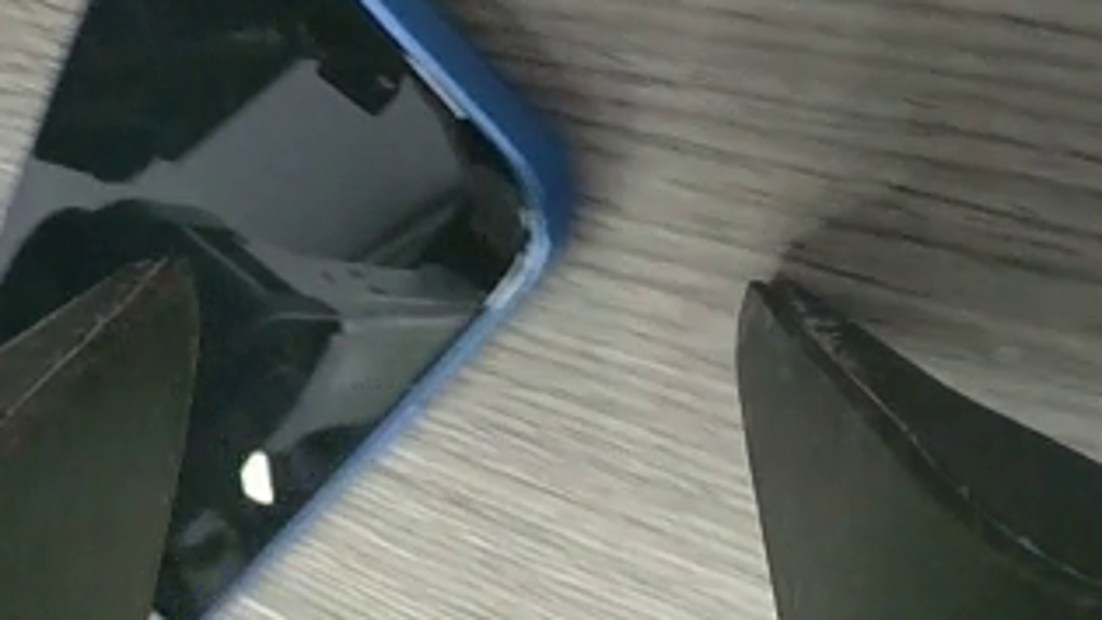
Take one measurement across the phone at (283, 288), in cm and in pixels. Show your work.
Real size: about 6.9 cm
Edge pixels: (66, 60), (406, 418)
Apparent size = sqrt((406 - 66)^2 + (418 - 60)^2) = 494 px
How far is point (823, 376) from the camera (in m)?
0.12
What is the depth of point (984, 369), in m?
0.14
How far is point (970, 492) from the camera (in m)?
0.09
